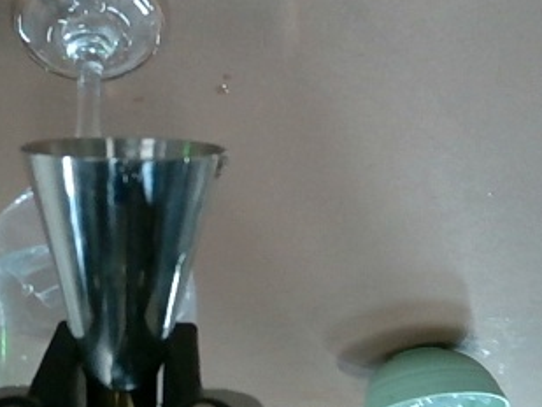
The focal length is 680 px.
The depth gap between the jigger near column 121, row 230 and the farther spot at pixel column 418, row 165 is 0.317 m.
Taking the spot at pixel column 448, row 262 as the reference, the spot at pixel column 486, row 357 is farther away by 0.185 m.
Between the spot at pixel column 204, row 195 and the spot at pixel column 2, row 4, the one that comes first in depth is the spot at pixel column 204, row 195.
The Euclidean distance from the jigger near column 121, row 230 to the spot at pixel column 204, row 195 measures 0.017 m.
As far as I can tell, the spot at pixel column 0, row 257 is 0.209 m from the camera.
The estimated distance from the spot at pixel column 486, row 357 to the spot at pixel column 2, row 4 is 0.611 m.
